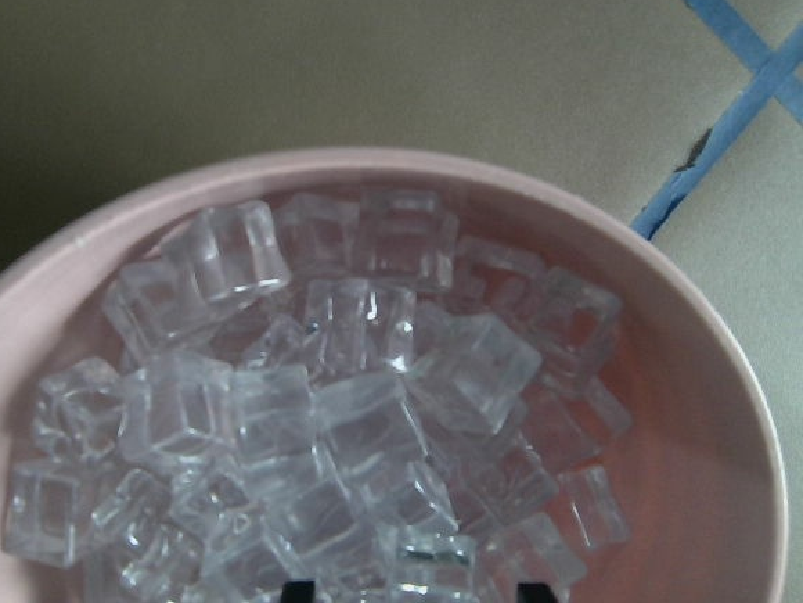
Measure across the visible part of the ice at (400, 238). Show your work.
Actual span ≈ 2.5 cm
Edge pixels: (358, 234), (454, 244)
Span in the image = √((454 - 358)² + (244 - 234)²) = 97 px
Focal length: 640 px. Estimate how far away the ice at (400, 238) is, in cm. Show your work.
Depth = focal length × actual span / span in the image = 640 × 2.5 / 97 = 16.5 cm
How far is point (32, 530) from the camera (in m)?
0.170
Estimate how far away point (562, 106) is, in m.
0.220
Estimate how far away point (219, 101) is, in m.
0.205
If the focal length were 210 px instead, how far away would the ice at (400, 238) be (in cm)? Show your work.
Depth = focal length × actual span / span in the image = 210 × 2.5 / 97 = 5.4 cm
